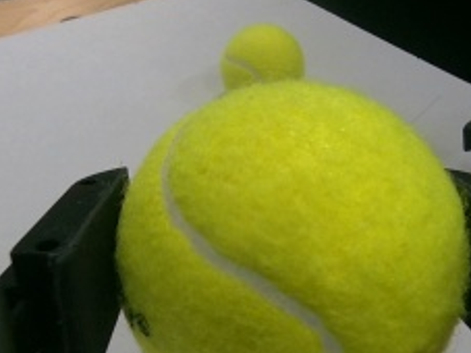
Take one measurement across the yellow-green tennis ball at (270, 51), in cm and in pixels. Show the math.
Physical size ≈ 5.8 cm
Edges: (223, 59), (299, 47)
Size in the image = √((299 − 223)² + (59 − 47)²) = 77 px
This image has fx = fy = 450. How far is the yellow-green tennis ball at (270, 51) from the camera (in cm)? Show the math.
Depth = focal length × physical size / size in the image = 450 × 5.8 / 77 = 33.9 cm
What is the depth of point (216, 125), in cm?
6.3
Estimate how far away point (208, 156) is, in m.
0.06
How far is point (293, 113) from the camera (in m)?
0.06
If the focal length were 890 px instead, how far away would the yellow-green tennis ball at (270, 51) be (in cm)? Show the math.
Depth = focal length × physical size / size in the image = 890 × 5.8 / 77 = 67.0 cm
